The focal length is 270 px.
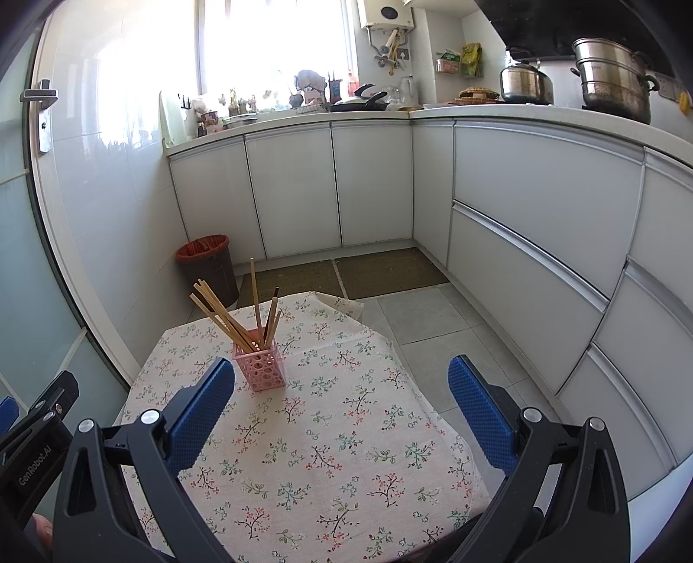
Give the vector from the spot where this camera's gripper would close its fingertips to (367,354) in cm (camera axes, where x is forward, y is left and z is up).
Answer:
(41.0, -5.0, -10.5)

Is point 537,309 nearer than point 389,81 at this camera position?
Yes

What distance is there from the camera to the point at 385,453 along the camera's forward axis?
0.35 meters

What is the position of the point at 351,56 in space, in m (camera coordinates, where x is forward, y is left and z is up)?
(1.315, -0.067, 1.566)

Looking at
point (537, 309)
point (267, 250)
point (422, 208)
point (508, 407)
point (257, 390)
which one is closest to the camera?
point (508, 407)

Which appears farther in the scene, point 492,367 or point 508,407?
point 492,367

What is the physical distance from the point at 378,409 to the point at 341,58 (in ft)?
6.59

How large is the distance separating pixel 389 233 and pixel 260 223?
26.73 inches

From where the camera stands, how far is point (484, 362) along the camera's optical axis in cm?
78.4

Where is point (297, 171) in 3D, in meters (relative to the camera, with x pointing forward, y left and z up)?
(1.166, 0.210, 0.539)

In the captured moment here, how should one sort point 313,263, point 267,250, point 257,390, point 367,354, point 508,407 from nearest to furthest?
1. point 508,407
2. point 257,390
3. point 367,354
4. point 267,250
5. point 313,263

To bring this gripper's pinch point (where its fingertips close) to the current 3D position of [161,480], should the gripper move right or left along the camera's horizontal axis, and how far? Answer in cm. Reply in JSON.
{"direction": "left", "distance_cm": 4.4}

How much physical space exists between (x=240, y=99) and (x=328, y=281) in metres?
1.37

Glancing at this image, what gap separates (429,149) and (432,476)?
1172 millimetres

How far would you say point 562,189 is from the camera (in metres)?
0.43

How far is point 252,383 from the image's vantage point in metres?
0.46

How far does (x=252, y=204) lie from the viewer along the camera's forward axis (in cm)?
120.8

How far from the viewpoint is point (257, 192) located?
3.876 feet

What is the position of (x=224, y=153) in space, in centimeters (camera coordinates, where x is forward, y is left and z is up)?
(104.9, 54.6, 62.0)

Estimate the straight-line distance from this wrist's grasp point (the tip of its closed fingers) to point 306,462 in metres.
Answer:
0.33

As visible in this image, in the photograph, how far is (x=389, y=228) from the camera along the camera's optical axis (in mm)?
1410

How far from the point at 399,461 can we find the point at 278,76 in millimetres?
2047

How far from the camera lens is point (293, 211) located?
4.156 ft

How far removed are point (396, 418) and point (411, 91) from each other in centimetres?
177.0

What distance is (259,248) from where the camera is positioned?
4.396 ft

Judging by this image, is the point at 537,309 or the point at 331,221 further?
the point at 331,221

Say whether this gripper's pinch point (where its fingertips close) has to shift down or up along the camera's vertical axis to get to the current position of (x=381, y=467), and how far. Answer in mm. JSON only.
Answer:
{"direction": "down", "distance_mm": 236}
